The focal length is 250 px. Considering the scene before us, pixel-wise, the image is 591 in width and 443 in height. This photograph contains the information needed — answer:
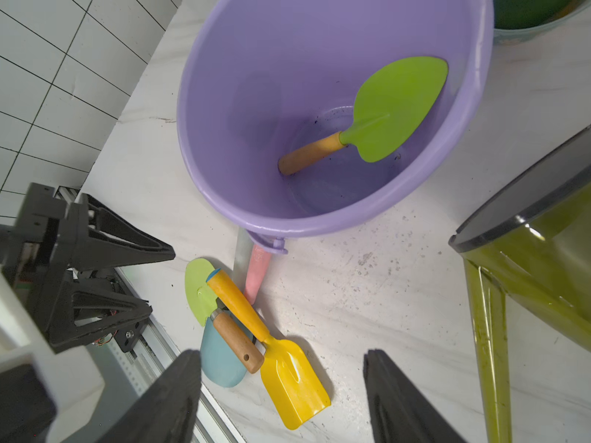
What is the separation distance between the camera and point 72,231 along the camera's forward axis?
0.436 feet

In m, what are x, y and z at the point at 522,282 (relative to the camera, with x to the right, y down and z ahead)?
(0.170, 0.043, 0.196)

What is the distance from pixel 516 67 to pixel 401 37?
17.2 centimetres

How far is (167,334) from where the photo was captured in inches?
15.33

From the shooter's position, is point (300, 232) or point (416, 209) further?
point (416, 209)

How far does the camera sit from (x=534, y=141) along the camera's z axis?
270 millimetres

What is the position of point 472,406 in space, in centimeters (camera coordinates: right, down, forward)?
(17.3, 17.0, 25.3)

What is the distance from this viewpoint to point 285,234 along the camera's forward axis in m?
0.155

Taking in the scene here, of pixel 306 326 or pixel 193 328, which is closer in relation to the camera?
pixel 306 326

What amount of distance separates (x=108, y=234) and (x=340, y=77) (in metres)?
0.271

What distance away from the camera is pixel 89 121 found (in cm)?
52.4

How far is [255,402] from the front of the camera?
325 millimetres

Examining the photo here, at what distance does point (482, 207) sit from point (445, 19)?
0.181 metres

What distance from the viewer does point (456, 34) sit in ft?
0.494

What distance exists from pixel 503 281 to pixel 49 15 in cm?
71.9

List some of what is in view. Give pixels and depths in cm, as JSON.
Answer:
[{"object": "olive watering can", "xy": [571, 268], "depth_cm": 17.5}, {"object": "lilac bucket", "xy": [199, 160], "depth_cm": 19.1}, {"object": "green shovel", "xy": [395, 107], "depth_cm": 21.7}]

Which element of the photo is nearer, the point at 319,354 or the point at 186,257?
the point at 319,354

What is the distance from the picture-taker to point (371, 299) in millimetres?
298
